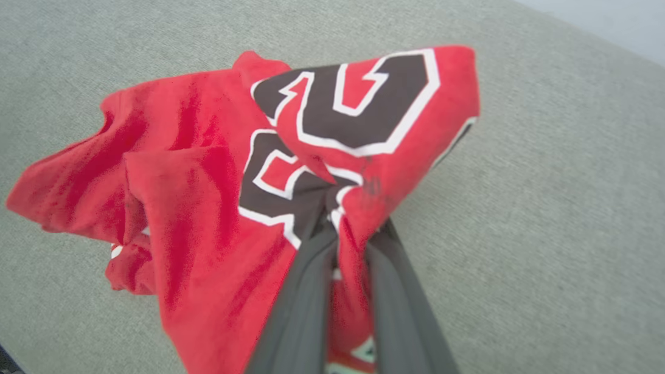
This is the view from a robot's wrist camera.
Comparing how far the spot at (x=56, y=62) and the spot at (x=92, y=302) are from the camera, the nearer is the spot at (x=92, y=302).
The Euclidean distance from the spot at (x=443, y=191) to the spot at (x=455, y=292) measures 65mm.
Along the camera's viewing axis, the spot at (x=443, y=191) is 201mm out.
Looking through the camera, the spot at (x=455, y=292) is about 180mm away.
The distance of the spot at (x=92, y=302) from the spot at (x=488, y=356) is about 248mm.
Of the spot at (x=291, y=6) and the spot at (x=616, y=295), the one sitting further away is the spot at (x=291, y=6).
Taking depth into account, the spot at (x=56, y=62) and the spot at (x=291, y=6) are 214mm apart.
